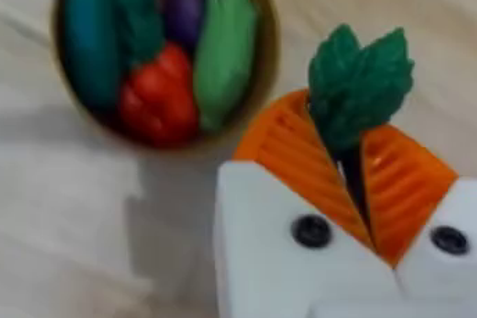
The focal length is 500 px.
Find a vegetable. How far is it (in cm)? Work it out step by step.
Location: (223, 57)
Endpoints: (198, 50), (251, 59)
Apparent size = √((251 - 198)² + (59 - 50)²) = 54 px
Actual size ≈ 3.7 cm
Depth = focal length × actual size / apparent size = 500 × 3.7 / 54 = 34.3 cm
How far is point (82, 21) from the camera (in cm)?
31.4
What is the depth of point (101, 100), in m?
0.328
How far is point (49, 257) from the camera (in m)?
0.364
